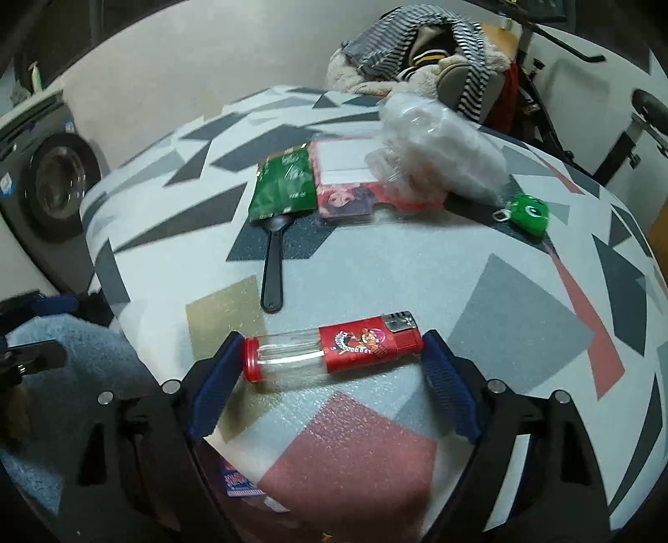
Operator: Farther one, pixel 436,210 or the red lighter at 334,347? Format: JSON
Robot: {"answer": "pixel 436,210"}
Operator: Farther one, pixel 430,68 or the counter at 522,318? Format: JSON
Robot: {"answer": "pixel 430,68"}
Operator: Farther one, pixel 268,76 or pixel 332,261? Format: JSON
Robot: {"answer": "pixel 268,76"}
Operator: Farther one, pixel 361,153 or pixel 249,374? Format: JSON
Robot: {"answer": "pixel 361,153"}
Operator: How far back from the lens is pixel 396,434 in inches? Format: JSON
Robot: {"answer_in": 3.8}
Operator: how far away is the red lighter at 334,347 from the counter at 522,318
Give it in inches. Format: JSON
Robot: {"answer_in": 4.7}
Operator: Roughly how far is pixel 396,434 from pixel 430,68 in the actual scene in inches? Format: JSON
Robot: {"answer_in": 29.1}
